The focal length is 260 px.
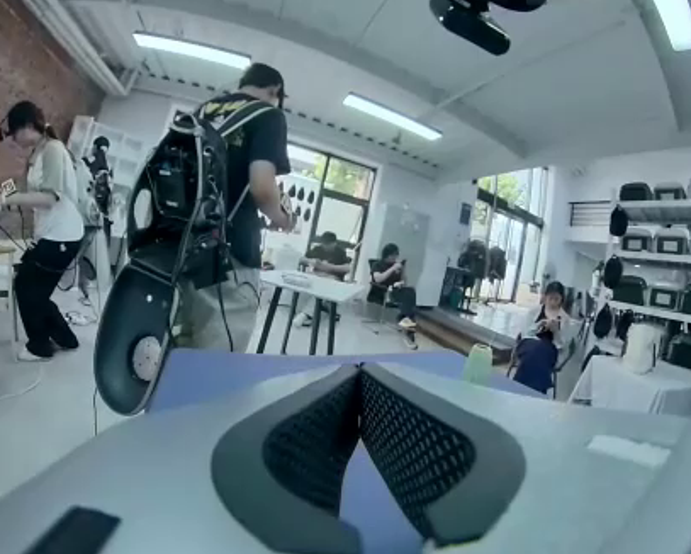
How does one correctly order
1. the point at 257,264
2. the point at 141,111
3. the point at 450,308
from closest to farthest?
the point at 257,264
the point at 141,111
the point at 450,308

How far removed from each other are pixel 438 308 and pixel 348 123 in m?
3.820

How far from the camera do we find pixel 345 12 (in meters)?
1.486

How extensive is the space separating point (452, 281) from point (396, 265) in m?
2.322

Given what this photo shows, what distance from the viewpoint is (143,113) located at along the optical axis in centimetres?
302.6

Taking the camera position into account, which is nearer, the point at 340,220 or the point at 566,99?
the point at 566,99

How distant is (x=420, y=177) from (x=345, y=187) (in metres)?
1.603

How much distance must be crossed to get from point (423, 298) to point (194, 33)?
17.668 ft

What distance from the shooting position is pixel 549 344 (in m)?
1.965

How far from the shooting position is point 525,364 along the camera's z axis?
1.888m

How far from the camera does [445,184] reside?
15.934 ft

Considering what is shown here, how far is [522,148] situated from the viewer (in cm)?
293.7

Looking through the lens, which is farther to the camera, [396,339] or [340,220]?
[340,220]

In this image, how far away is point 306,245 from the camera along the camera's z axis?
15.239 ft

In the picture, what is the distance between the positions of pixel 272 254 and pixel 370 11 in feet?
12.530

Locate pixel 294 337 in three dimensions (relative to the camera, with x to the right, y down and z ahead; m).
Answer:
(-0.578, 0.694, 2.932)

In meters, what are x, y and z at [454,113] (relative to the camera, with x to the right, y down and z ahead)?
(1.283, -1.900, 2.462)

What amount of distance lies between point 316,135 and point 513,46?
3.258 metres

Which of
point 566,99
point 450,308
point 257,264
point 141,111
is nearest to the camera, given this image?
point 257,264

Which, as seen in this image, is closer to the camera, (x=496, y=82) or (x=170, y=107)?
(x=496, y=82)

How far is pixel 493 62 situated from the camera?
5.388 ft

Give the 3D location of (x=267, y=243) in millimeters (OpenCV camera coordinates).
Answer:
(-1384, -562, 4422)

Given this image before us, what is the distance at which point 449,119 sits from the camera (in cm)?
291.0
